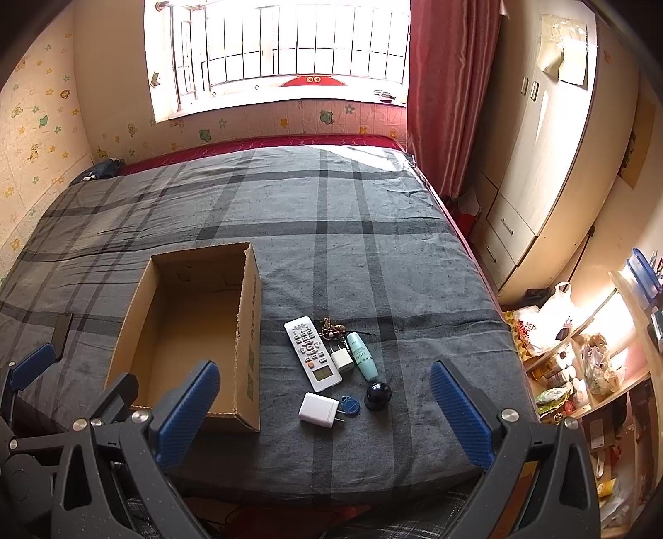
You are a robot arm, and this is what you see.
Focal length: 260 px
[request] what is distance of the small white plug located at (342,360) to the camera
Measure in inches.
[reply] Around 15.3 in
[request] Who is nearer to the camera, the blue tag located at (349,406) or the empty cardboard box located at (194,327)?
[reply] The blue tag
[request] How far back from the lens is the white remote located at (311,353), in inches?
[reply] Around 15.8 in
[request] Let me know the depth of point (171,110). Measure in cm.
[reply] Around 109.8 cm
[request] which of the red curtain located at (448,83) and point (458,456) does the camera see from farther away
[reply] The red curtain located at (448,83)
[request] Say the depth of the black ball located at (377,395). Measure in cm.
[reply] Around 33.5 cm
